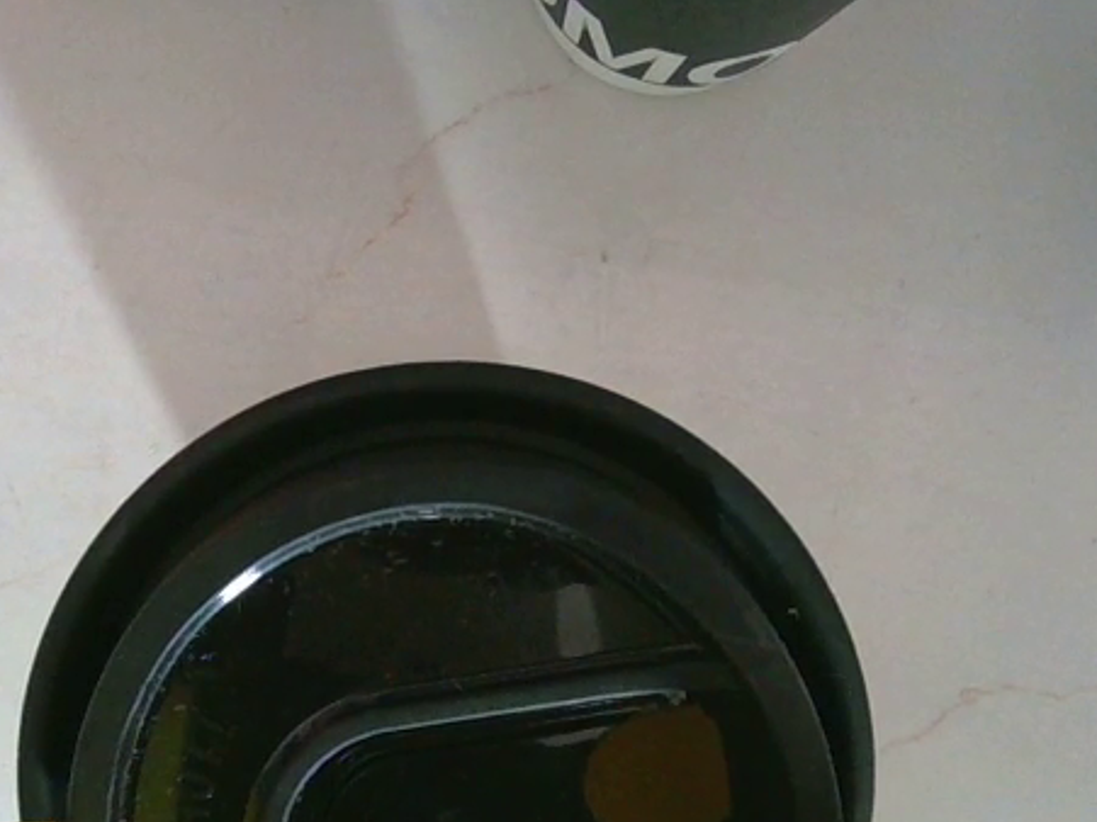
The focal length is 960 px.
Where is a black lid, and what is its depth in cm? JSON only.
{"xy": [446, 728], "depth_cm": 8.4}
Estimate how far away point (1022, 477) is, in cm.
20.7
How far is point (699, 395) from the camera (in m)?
0.204
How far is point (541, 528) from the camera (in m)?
0.084
